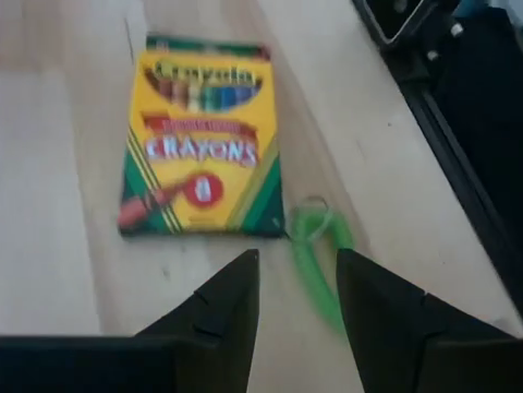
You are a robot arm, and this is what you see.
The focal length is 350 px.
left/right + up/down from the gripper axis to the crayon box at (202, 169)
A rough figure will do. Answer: 4 centimeters to the left and 1 centimeter up
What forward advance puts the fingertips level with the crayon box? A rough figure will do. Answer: 6 centimeters
